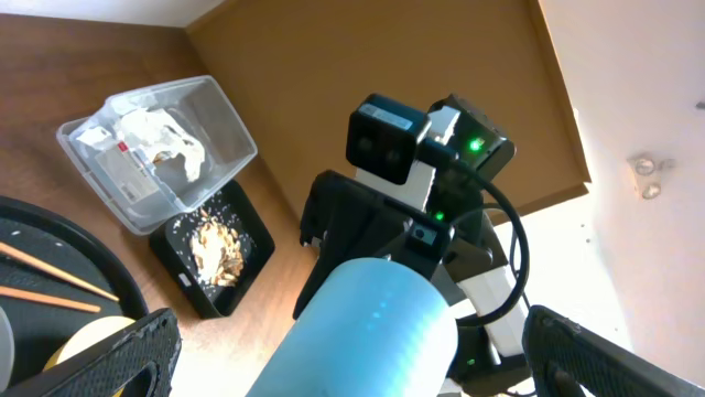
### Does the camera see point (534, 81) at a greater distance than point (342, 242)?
Yes.

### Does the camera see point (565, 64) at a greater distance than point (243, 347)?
Yes.

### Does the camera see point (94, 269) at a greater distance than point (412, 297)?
Yes.

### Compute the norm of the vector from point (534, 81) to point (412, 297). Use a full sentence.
From point (534, 81) to point (412, 297) it is 89.5 centimeters.

